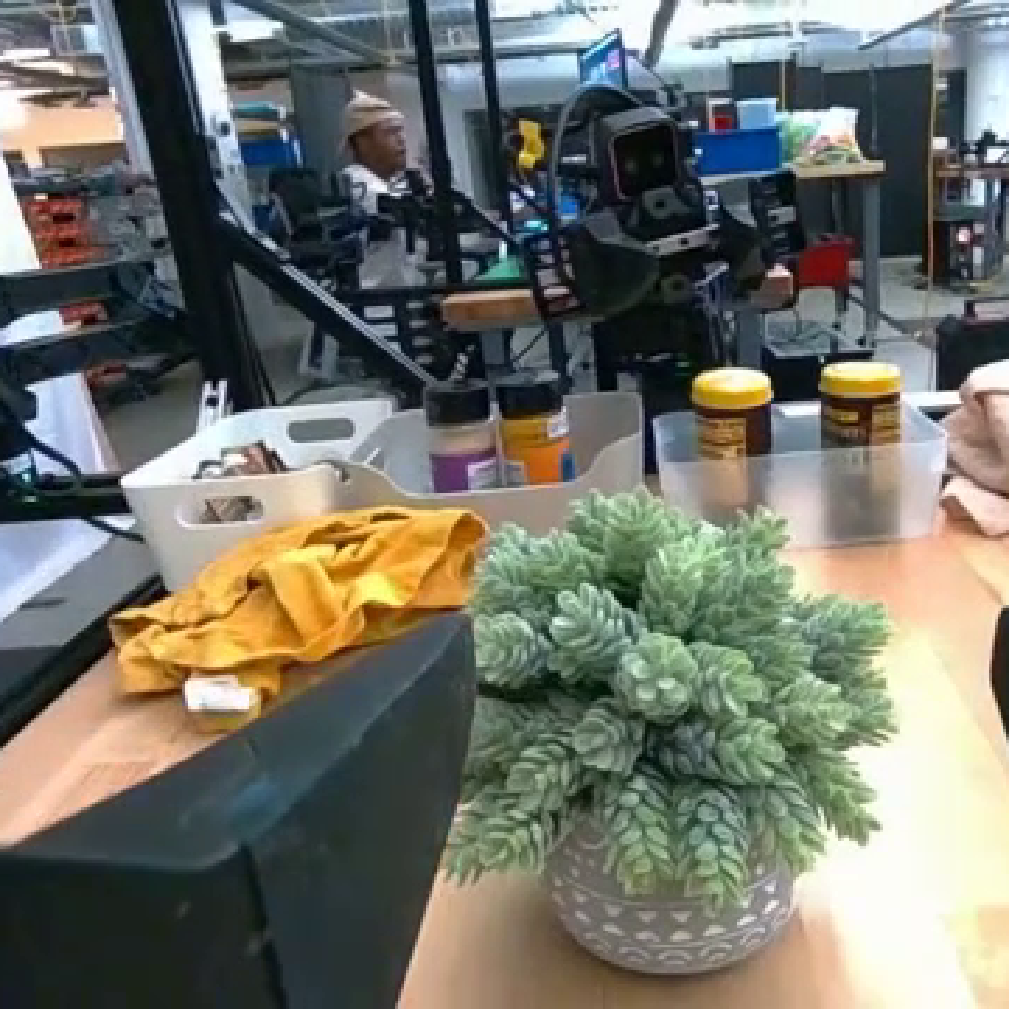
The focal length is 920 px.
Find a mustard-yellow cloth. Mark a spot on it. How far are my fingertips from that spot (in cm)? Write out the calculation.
Where the fingertips would meet: pixel (726, 658), depth: about 10.9 cm
Mustard-yellow cloth: pixel (315, 589), depth: about 47.5 cm
Forward = object depth - fingertip depth = 47.5 - 10.9 = 36.6 cm
Right of the fingertips: about -17.8 cm
Down from the fingertips: about 2.7 cm
Straight-line distance = sqrt(forward^2 + right^2 + down^2) = sqrt(36.6^2 + (-17.8)^2 + 2.7^2) = 40.8 cm
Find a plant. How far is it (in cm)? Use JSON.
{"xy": [682, 685], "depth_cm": 23.9}
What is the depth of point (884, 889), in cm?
31.4
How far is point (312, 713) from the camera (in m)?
0.079
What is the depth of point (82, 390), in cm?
331.2
